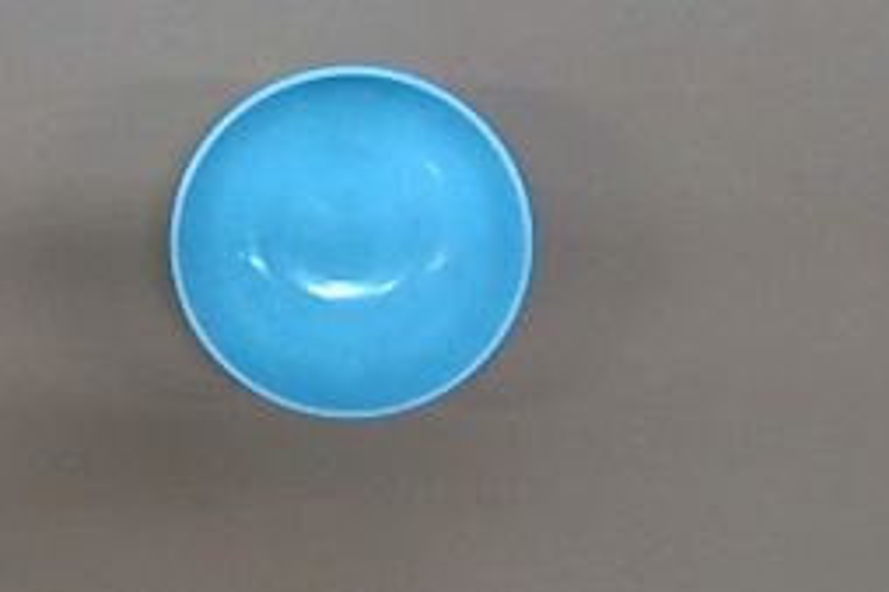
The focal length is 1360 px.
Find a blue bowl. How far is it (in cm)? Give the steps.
Position in the image: (348, 211)
Opposite edges: (173, 241), (530, 241)
Size in pixels = 530 - 173 = 357 px
Physical size: about 13.9 cm
Depth = focal length * physical size / size in pixels = 1360 * 13.9 / 357 = 53.0 cm
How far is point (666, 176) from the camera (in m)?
0.555
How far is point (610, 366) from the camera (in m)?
0.570
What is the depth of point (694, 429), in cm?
57.5
